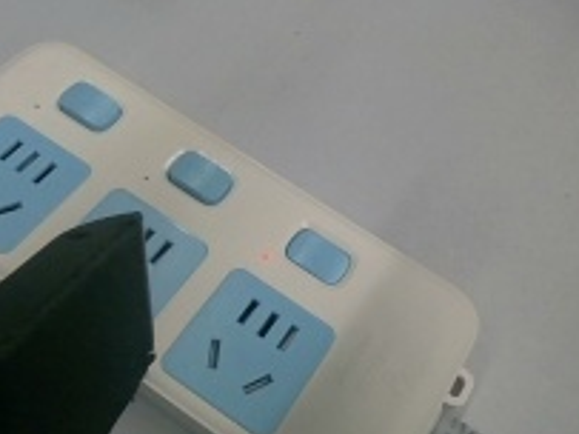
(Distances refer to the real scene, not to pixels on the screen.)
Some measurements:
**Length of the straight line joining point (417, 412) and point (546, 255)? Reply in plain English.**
The Euclidean distance from point (417, 412) to point (546, 255) measures 3.5 in.

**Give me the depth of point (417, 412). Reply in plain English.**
The distance from the camera to point (417, 412) comes out to 6.3 in.

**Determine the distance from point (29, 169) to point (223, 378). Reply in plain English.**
The distance from point (29, 169) to point (223, 378) is 3.3 in.

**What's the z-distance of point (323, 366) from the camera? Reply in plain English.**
The distance between the lens and point (323, 366) is 6.5 in.

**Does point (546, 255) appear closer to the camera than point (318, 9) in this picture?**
yes

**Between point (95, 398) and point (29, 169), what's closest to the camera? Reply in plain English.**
Looking at point (95, 398) and point (29, 169), what sits nearer the lens is point (95, 398).

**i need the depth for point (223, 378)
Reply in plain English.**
The distance between the lens and point (223, 378) is 6.3 in.

